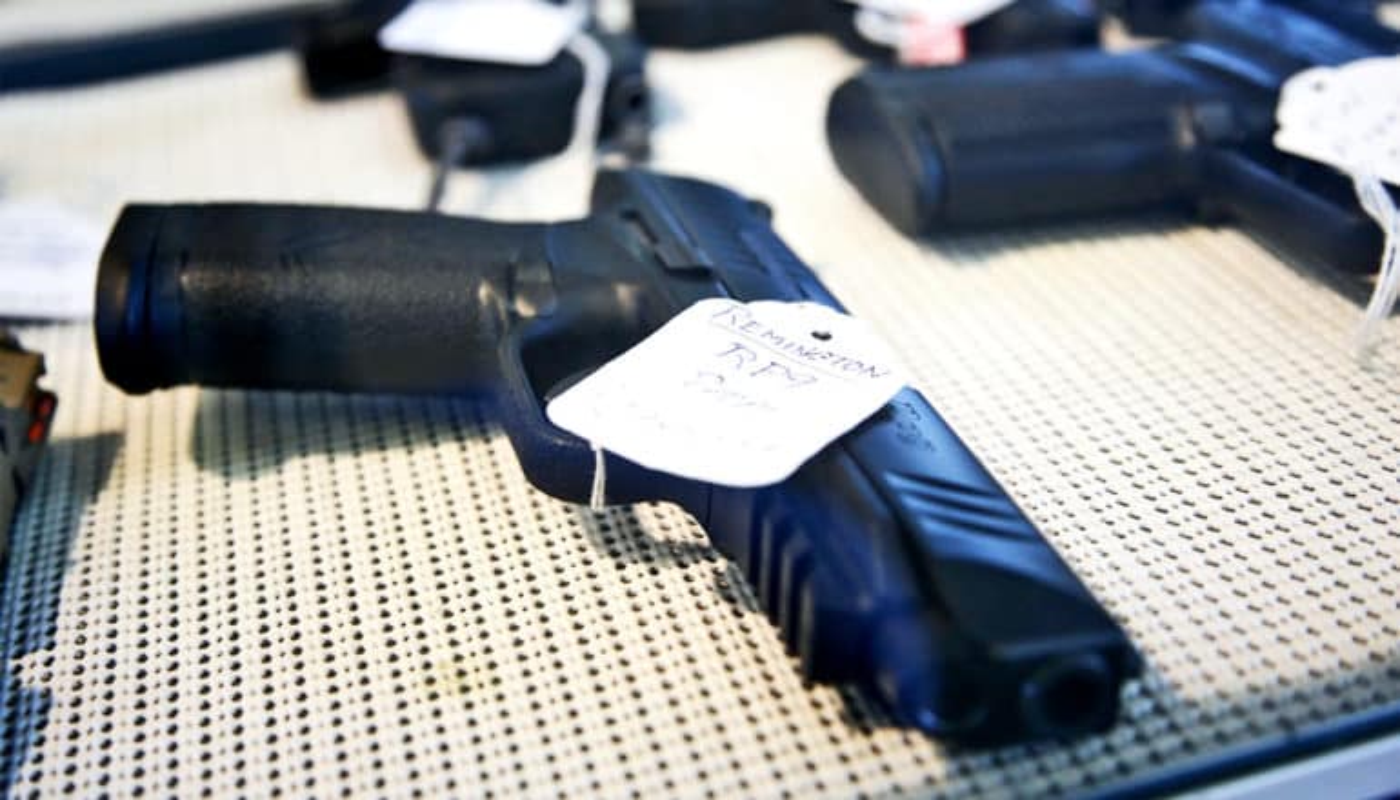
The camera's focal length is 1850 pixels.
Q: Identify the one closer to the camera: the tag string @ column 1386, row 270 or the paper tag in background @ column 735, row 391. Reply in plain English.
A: the paper tag in background
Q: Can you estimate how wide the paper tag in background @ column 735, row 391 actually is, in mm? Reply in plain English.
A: Close to 33 millimeters.
